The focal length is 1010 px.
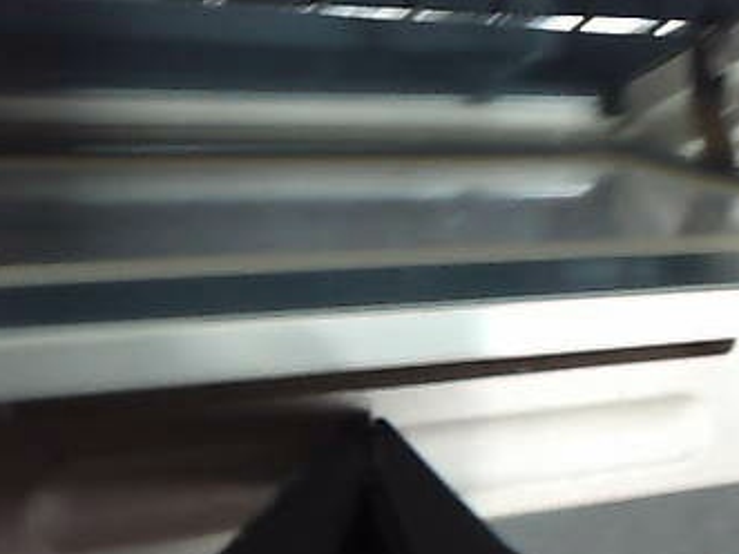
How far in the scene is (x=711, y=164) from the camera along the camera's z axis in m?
0.28

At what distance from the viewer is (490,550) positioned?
0.10 metres

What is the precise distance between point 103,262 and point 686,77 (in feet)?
0.64

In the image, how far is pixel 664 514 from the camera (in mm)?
346

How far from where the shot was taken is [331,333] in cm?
12.7

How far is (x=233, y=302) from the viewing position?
130 mm

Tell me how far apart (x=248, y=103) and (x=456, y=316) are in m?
0.15

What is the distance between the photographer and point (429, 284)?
14.0cm

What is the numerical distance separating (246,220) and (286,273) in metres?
0.07

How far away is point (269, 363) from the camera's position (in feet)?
0.41

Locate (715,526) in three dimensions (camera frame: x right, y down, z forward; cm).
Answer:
(11.9, 8.5, 35.2)

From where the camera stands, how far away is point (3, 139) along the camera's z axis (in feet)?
0.82

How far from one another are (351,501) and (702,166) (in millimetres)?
206

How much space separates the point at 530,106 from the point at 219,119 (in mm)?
98

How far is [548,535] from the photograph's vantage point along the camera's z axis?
1.082ft

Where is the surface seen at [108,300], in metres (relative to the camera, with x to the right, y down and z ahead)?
(-0.033, 0.003, 0.130)

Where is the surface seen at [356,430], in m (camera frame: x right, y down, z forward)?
(-0.002, 0.019, 0.129)

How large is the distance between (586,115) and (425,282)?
19.3cm
